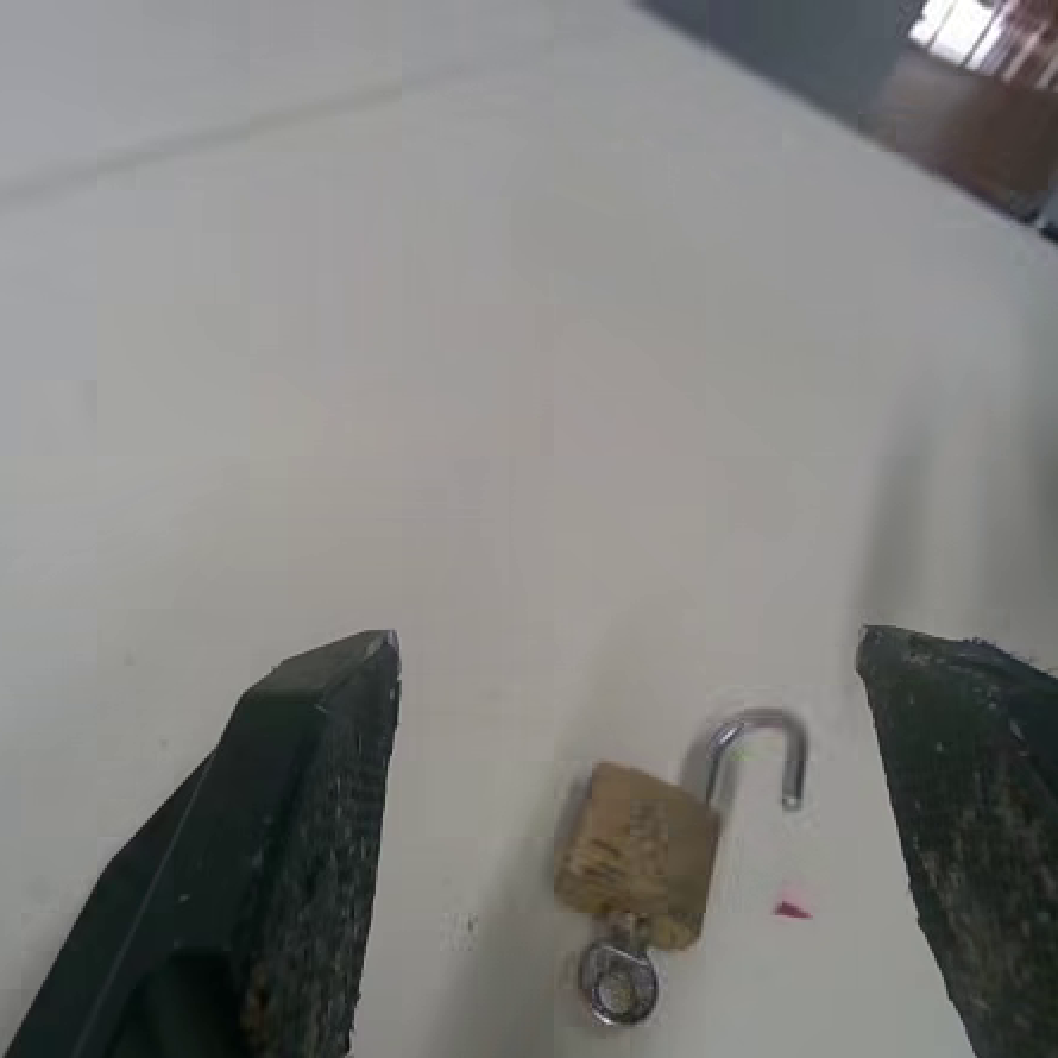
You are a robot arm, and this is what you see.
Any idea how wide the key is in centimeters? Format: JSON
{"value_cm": 1.2}

